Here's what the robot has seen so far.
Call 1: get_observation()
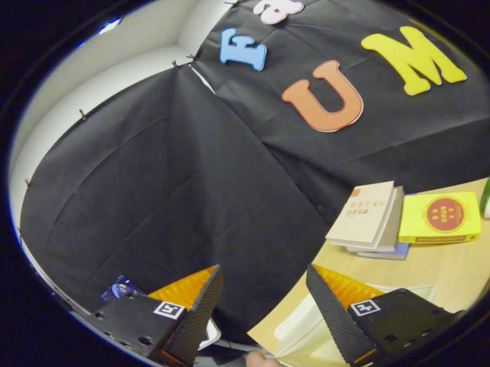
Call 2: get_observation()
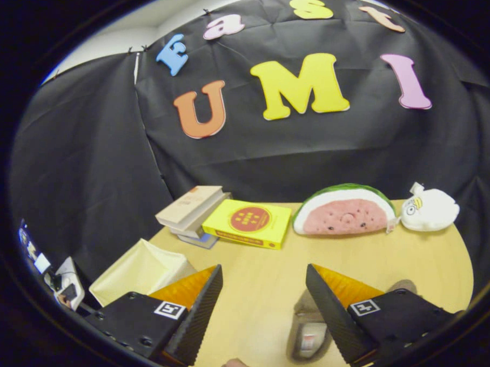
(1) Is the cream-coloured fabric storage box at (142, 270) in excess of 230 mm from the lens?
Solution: Yes.
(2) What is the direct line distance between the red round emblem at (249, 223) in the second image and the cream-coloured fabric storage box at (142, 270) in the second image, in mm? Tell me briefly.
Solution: Roughly 371 mm.
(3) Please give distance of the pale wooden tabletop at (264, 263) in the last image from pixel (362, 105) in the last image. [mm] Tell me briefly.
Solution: 716 mm
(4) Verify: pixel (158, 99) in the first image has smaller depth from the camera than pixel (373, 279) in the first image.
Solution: No.
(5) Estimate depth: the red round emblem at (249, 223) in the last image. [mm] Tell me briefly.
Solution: The red round emblem at (249, 223) in the last image sits about 509 mm away.
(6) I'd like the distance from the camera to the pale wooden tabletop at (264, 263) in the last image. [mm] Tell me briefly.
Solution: The depth is 412 mm.
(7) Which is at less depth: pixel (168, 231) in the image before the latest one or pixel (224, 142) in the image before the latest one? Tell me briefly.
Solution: Pretty sure it's pixel (168, 231) in the image before the latest one.
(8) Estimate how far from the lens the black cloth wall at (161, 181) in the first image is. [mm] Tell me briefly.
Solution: Approximately 861 mm.
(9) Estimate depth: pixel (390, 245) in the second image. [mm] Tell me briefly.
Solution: I'd estimate 309 mm.
